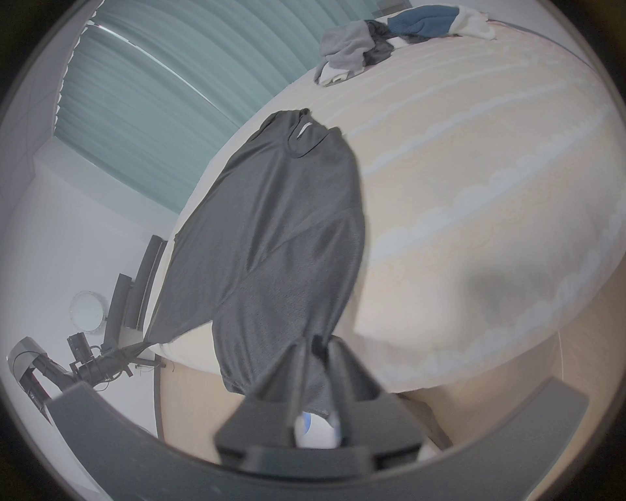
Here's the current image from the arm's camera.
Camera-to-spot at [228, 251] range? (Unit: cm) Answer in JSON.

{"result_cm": 21.9}

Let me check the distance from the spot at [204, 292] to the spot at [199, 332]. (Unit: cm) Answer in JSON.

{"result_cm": 5.7}

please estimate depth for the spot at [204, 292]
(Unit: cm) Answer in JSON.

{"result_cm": 21.9}

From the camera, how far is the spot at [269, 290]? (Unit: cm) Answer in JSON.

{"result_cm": 15.3}

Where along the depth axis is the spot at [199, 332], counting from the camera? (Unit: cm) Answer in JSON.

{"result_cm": 19.1}

